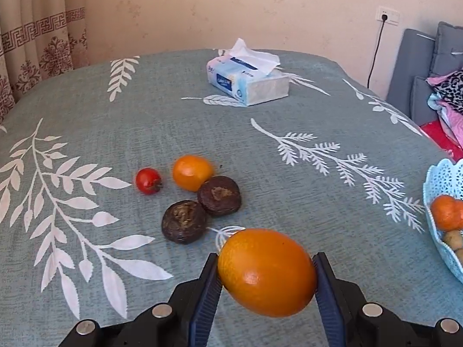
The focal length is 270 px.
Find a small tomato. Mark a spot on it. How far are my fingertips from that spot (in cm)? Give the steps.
Where the fingertips would meet: pixel (266, 261), depth ≈ 13.1 cm
Small tomato: pixel (148, 179), depth ≈ 24.7 cm
Forward = object depth - fingertip depth = 24.7 - 13.1 = 11.6 cm
Right of the fingertips ≈ -11.8 cm
Down from the fingertips ≈ -4.7 cm
Total distance = sqrt(forward^2 + right^2 + down^2) = sqrt(11.6^2 + (-11.8)^2 + (-4.7)^2) = 17.2 cm
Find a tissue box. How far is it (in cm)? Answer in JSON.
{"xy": [247, 79], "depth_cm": 38.3}
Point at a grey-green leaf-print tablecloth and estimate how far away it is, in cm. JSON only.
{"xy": [53, 295], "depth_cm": 15.8}
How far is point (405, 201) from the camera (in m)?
0.297
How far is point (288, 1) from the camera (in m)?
1.044
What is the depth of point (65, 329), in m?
0.141
